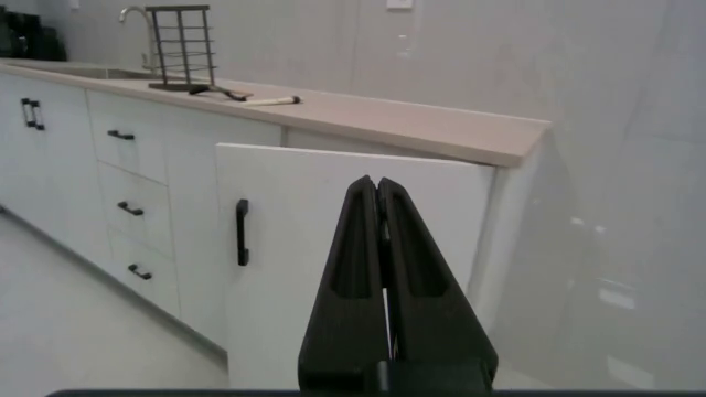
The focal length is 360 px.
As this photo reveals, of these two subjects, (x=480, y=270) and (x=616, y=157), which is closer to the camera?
(x=480, y=270)

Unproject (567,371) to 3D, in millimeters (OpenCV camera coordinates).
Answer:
(654, 523, 1080)

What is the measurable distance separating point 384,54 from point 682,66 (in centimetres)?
72.4

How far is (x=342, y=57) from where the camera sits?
3.945ft

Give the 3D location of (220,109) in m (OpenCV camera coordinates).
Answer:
(-0.267, -0.181, 0.718)

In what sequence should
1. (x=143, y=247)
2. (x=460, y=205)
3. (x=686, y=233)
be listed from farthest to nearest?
(x=143, y=247)
(x=686, y=233)
(x=460, y=205)

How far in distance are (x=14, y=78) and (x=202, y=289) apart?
3.677 ft

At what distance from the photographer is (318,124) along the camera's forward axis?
587 millimetres

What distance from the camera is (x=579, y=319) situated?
1016 mm

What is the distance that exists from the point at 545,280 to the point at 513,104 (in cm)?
51.8

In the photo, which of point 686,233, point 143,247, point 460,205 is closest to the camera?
point 460,205

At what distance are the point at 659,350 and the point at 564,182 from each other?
505 mm

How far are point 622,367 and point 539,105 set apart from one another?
30.28 inches

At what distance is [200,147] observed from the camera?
814 mm

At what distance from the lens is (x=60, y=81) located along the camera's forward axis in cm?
112.5

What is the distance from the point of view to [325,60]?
1.241m

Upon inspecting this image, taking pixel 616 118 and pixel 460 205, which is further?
pixel 616 118

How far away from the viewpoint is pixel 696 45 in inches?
29.13

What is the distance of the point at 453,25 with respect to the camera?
981mm

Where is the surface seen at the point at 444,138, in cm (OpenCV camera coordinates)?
(13.1, -8.7, 51.1)

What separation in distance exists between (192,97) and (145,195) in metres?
0.428

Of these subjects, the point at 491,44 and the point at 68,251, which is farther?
the point at 68,251

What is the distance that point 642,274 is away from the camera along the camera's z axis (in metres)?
0.901
